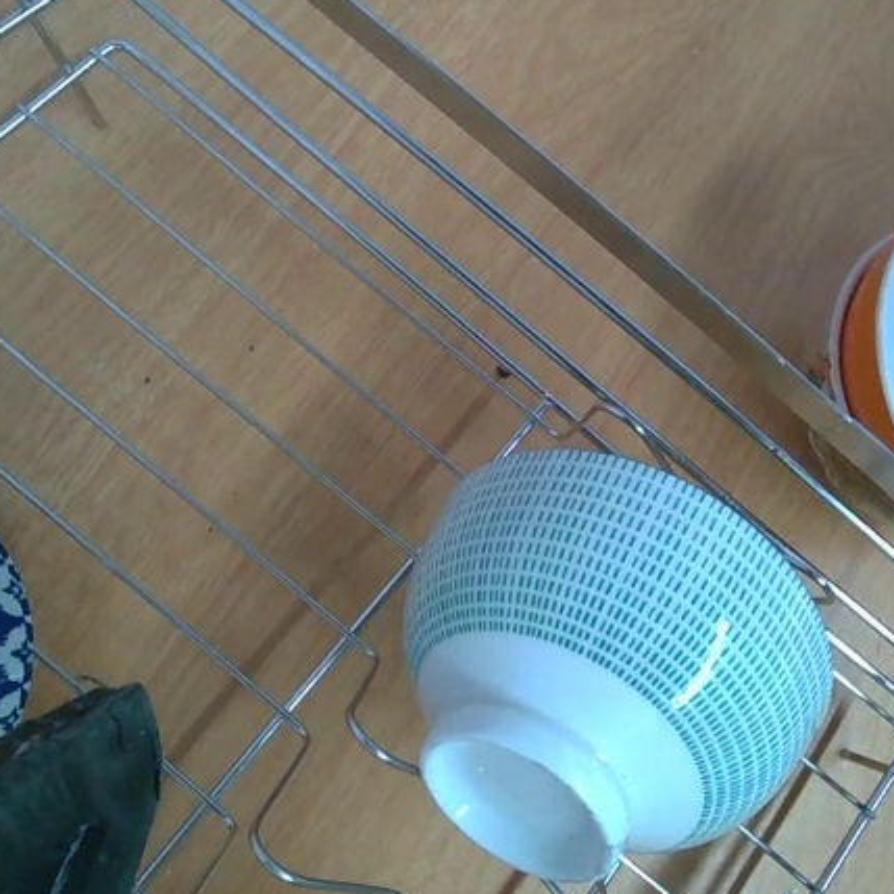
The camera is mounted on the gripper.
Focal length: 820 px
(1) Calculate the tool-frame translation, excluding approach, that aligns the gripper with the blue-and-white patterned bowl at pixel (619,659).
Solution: 1.6 centimeters to the right, 3.9 centimeters down
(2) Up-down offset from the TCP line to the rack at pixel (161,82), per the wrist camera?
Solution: 6.4 centimeters up
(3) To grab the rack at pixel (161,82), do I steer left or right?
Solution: left
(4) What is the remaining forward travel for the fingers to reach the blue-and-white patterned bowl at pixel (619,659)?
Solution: 6.0 centimeters
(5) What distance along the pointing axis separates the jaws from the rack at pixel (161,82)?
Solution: 25.8 centimeters
